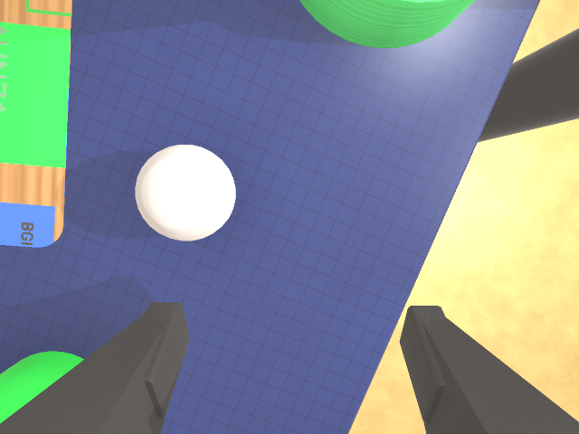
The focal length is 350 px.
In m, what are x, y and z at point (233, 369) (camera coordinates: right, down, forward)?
(-0.033, 0.090, 0.205)

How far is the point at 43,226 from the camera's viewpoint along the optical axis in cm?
19.4

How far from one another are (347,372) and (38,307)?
0.596ft

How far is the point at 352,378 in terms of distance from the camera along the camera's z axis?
0.687 ft

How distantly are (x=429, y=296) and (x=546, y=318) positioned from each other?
0.301m

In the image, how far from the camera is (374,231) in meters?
0.203

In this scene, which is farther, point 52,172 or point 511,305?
point 511,305

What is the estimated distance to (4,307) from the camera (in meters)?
0.196

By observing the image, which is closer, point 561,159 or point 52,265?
point 52,265

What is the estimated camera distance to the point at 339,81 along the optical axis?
196 mm

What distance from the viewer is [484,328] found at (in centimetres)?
84.6

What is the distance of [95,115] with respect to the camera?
7.52 inches

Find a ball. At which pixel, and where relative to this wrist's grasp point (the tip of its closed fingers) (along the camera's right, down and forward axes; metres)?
(185,193), offset (-0.047, -0.046, 0.033)

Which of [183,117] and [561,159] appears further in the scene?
[561,159]

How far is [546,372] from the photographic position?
86.3cm

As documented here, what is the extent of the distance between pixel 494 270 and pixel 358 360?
0.773m

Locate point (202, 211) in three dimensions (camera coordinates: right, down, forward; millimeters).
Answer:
(-39, -3, 155)

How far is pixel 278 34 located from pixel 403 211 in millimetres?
121
